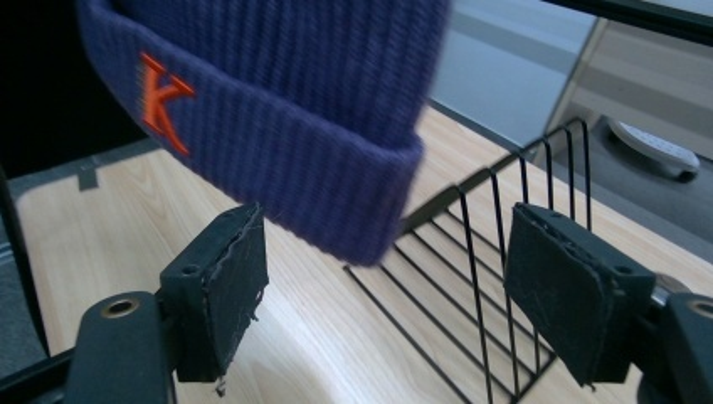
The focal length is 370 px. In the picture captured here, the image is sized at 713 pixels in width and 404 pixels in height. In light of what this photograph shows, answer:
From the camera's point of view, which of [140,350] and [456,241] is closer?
[140,350]

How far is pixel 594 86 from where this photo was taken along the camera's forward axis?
1.264m

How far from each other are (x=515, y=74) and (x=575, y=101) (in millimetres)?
246

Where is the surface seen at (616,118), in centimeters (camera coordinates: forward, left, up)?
(125.0, -89.8, 28.6)

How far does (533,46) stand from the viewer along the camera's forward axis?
1340 mm

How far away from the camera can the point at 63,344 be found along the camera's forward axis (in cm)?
30.6

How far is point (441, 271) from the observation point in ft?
1.278

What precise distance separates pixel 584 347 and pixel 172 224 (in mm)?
429

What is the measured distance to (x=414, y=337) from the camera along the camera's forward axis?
33.2 centimetres

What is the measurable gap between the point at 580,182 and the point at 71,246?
1.615 m

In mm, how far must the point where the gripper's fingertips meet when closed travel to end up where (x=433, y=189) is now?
390

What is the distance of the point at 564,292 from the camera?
2.77 inches

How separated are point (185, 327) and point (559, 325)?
2.76 inches

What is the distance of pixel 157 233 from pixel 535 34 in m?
1.422

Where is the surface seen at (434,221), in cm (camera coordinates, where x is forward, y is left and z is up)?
(44.2, -9.5, -2.4)

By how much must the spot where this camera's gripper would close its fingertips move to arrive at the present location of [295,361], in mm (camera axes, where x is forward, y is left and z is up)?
(198, 60, -129)

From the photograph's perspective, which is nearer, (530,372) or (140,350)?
(140,350)

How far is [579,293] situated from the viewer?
0.066 meters

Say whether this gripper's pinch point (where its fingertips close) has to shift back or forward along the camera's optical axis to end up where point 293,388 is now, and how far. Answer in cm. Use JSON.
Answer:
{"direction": "forward", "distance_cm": 18.1}

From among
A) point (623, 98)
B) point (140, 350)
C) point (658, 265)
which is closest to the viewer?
point (140, 350)

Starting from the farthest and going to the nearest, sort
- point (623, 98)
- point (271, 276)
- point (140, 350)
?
point (623, 98) > point (271, 276) > point (140, 350)

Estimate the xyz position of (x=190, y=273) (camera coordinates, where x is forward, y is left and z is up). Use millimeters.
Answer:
(60, 27, -12)

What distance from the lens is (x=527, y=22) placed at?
1.332 meters

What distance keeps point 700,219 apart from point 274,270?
1.658 meters

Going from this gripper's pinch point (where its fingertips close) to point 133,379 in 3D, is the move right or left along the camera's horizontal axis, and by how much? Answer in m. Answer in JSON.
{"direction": "left", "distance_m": 0.037}

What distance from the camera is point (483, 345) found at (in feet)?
0.876

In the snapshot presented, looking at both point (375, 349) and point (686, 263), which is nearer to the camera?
point (375, 349)
